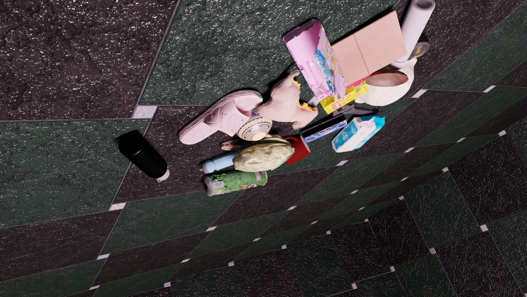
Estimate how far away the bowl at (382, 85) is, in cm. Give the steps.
Edge pixels: (354, 101), (413, 71)
True size parallel to the image plane ≈ 20.3 cm
Size in the image = √((413 - 354)² + (101 - 71)²) = 66 px
Focal length ≈ 380 px
Depth = focal length × true size / size in the image = 380 × 20.3 / 66 = 116.9 cm
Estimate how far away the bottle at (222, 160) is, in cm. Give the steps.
Edge pixels: (201, 166), (237, 153)
True size parallel to the image plane ≈ 11.9 cm
Size in the image = √((237 - 201)² + (166 - 153)²) = 38 px
Depth = focal length × true size / size in the image = 380 × 11.9 / 38 = 119.0 cm
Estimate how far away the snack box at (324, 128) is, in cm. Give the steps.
Edge pixels: (303, 137), (346, 118)
True size parallel to the image plane ≈ 15.6 cm
Size in the image = √((346 - 303)² + (137 - 118)²) = 47 px
Depth = focal length × true size / size in the image = 380 × 15.6 / 47 = 126.1 cm
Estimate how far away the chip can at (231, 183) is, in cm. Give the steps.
Edge pixels: (204, 185), (267, 174)
True size parallel to the image plane ≈ 22.1 cm
Size in the image = √((267 - 204)² + (185 - 174)²) = 64 px
Depth = focal length × true size / size in the image = 380 × 22.1 / 64 = 131.2 cm
